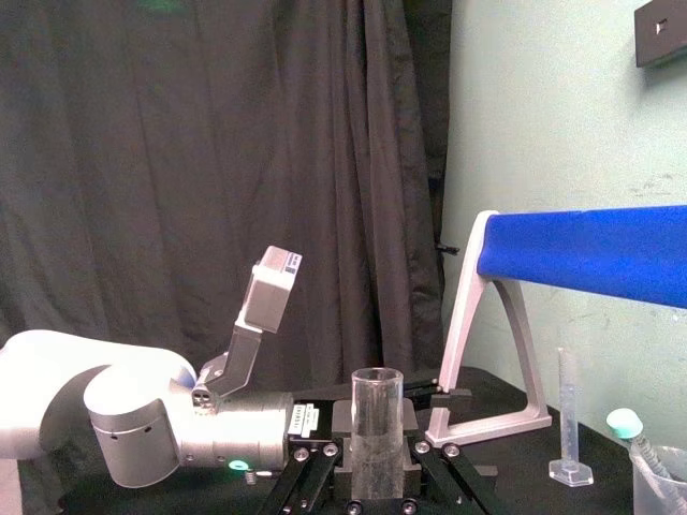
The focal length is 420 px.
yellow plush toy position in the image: not found
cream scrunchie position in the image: no cream scrunchie in this image
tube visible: Y
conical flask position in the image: not found
